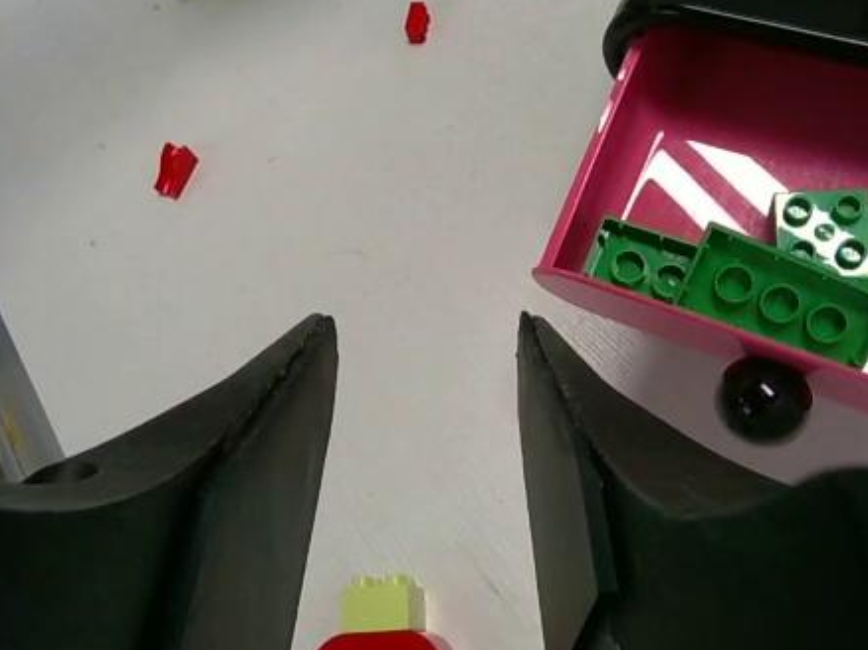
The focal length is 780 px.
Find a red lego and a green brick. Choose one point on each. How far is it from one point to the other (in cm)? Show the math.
Red lego: at (177, 161), depth ≈ 52.1 cm
Green brick: at (746, 284), depth ≈ 26.5 cm
Offset in the image plane ≈ 29.6 cm
Depth offset = 52.1 - 26.5 = 25.6 cm
Straight-line distance = √(offset in the image plane² + depth offset²) = √(29.6² + 25.6²) = 39.1 cm
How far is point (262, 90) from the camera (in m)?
0.550
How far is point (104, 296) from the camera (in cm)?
50.0
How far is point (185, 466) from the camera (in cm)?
7.7
